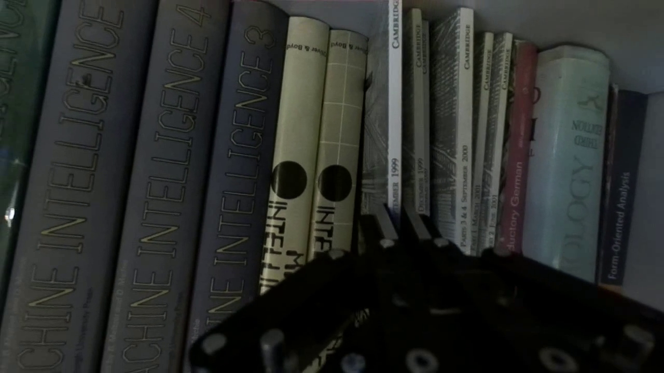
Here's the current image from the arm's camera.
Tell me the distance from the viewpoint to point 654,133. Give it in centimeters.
24.8cm

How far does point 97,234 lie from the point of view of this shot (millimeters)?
183mm

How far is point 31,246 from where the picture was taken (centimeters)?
17.3cm

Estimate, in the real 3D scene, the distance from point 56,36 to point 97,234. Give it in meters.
0.102m

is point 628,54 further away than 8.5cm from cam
yes

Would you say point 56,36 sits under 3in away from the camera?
no

